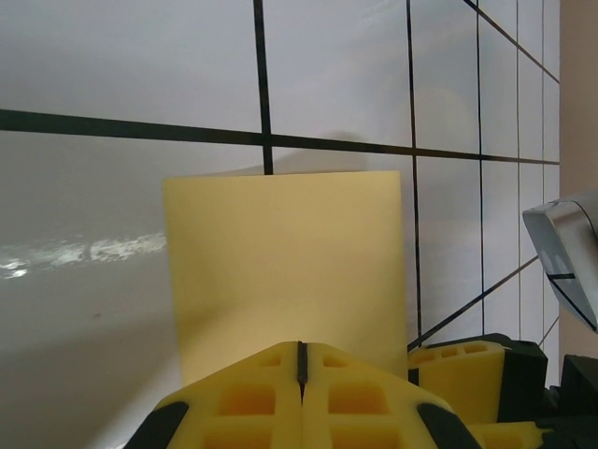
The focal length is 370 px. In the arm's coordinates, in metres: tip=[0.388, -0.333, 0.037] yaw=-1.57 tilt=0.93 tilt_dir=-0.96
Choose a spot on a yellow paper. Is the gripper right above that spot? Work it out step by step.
Yellow paper: at (283, 257)
Spot straight below the gripper: (238, 340)
Gap right in the image ≈ 0.017 m
Gap up in the image ≈ 0.024 m
Image right, in the arm's axes = (cos(yaw), sin(yaw)) = (cos(-1.57), sin(-1.57)) = (0.001, -1.000)
Image up, in the arm's axes = (-sin(yaw), cos(yaw)) = (1.000, 0.001)
Move = gap right * image right + gap up * image up = 0.017 * (0.001, -1.000) + 0.024 * (1.000, 0.001) = (0.024, -0.017) m
Goal = tip + move = (0.388, -0.333) + (0.024, -0.017) = (0.412, -0.350) m
Length of the move = sqrt(0.024^2 + (-0.017)^2) = 0.029 m
Lined up (within 0.02 m)? 0.029 >= 0.02, so no
